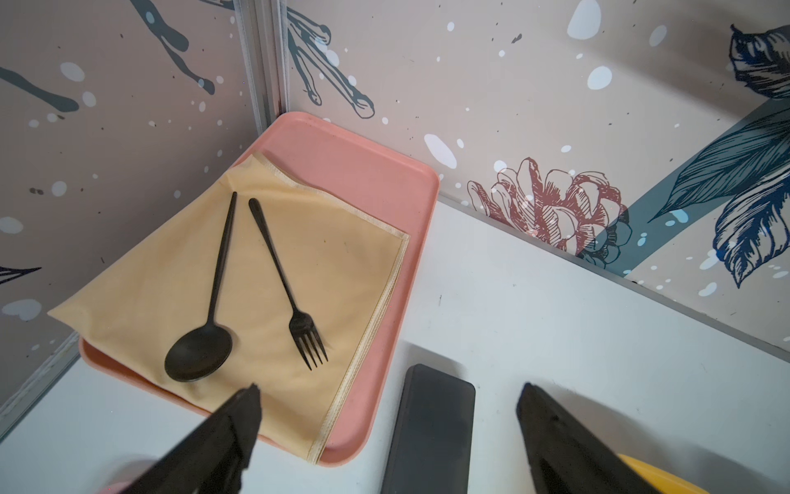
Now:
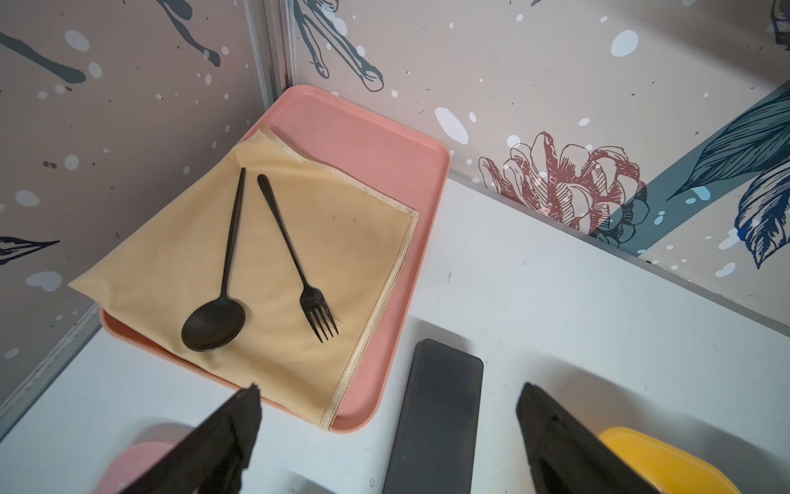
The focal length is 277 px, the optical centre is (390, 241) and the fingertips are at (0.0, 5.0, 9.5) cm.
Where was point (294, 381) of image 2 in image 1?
[281, 411]
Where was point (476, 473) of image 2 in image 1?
out of view
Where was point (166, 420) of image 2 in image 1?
[144, 456]
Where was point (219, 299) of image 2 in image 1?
[205, 325]
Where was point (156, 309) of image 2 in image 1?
[139, 338]
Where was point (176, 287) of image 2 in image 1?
[161, 314]
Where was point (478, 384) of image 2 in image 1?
[470, 411]
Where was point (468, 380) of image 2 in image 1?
[460, 406]
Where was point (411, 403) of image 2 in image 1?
[402, 432]
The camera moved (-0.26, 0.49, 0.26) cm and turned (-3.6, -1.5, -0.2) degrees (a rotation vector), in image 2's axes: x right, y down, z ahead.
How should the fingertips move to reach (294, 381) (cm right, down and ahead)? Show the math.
In image 1: (281, 411)
Lens distortion: small
Without the rotation = (281, 411) rotated by (3.6, 1.5, 0.2) degrees = (292, 386)
Shift in y = 386 - 381 = 5 px, too small to triangulate
Depth: about 24.8 cm
Right of the camera: about -8.5 cm
Down from the camera: about 11.7 cm
Offset = (right, down, depth) - fingertips = (-8.5, 11.7, 24.8) - (0.0, 5.0, 9.5) = (-8.5, 6.7, 15.3) cm
Is that point where the fingertips would close? no
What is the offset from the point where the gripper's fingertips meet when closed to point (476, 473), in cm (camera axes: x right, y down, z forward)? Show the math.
In image 1: out of view, so can't triangulate
Depth: about 26.1 cm
Right of the camera: about 8.2 cm
Down from the camera: about 20.5 cm
Offset = (right, down, depth) - fingertips = (8.2, 20.5, 26.1) - (0.0, 5.0, 9.5) = (8.2, 15.5, 16.6) cm
Is that point where the fingertips would close? no
